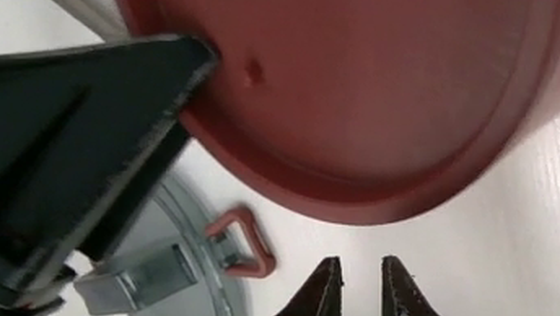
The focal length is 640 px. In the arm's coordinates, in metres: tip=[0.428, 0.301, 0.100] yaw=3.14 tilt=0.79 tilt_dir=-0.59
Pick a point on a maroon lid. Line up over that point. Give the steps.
Maroon lid: pixel (380, 17)
Spot straight below the gripper: (522, 153)
Offset right in the picture ≈ -0.008 m
Offset up in the picture ≈ 0.053 m
Picture right, in the arm's axes = (cos(yaw), sin(yaw)) = (cos(3.14), sin(3.14)) = (-1.000, 0.002)
Picture up, in the arm's axes = (-sin(yaw), cos(yaw)) = (-0.002, -1.000)
Move = offset right × picture right + offset up × picture up = -0.008 × (-1.000, 0.002) + 0.053 × (-0.002, -1.000) = (0.008, -0.053) m
New position = tip + move = (0.428, 0.301) + (0.008, -0.053) = (0.436, 0.248) m
Distance to move = √(0.008² + (-0.053)²) = 0.054 m
Lined up already (within 0.02 m)? 0.054 ≥ 0.02, so no
